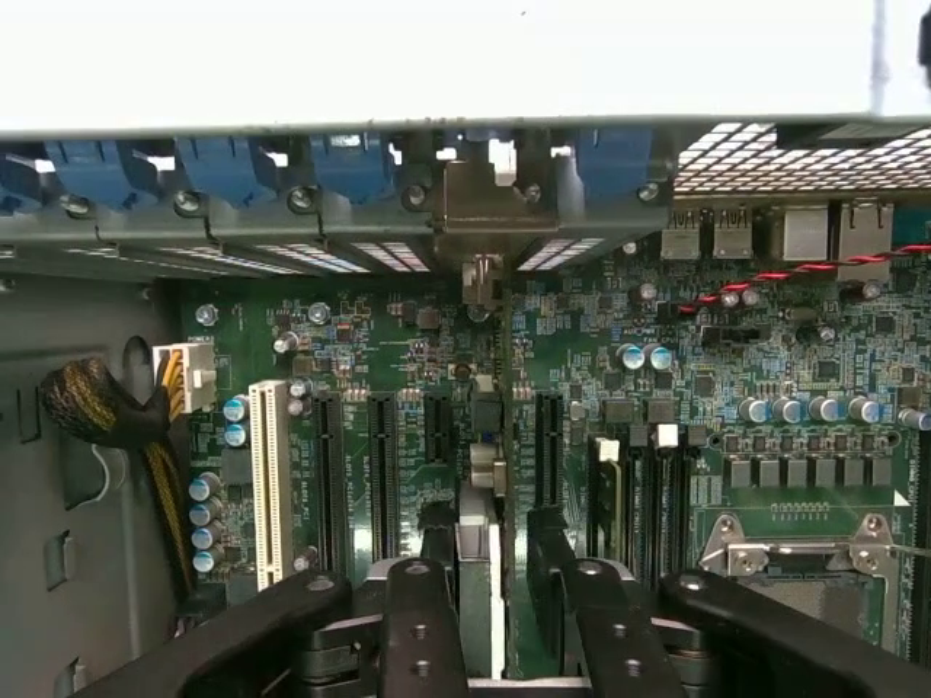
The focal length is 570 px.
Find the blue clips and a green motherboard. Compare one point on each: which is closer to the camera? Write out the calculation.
Blue clips: pixel (351, 162), depth ≈ 8.8 cm
Green motherboard: pixel (757, 394), depth ≈ 21.2 cm
Comparison: 8.8 < 21.2
Answer: blue clips
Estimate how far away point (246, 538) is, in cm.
21.7
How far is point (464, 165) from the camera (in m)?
0.100
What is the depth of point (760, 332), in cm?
20.0
